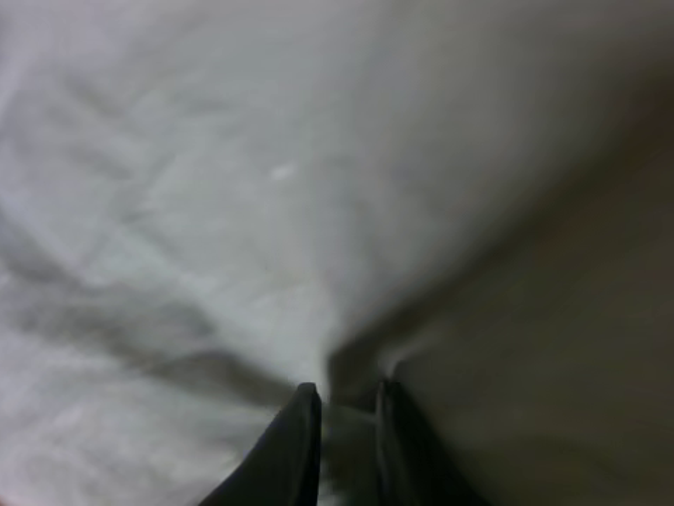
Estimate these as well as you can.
Between the point at (x=558, y=44) and the point at (x=40, y=383), the one that lies farther from the camera is the point at (x=40, y=383).
Weighing the point at (x=271, y=460) against the point at (x=274, y=207) for camera distance, the nearer is the point at (x=271, y=460).
Seen from the camera, the point at (x=70, y=205) lies at a depth of 0.173 m.
The depth at the point at (x=275, y=336) is 0.117 m.
The point at (x=461, y=333) is at a depth of 0.088 m.
The straight-line distance between the point at (x=274, y=207) and the point at (x=40, y=383) is 0.158 m.
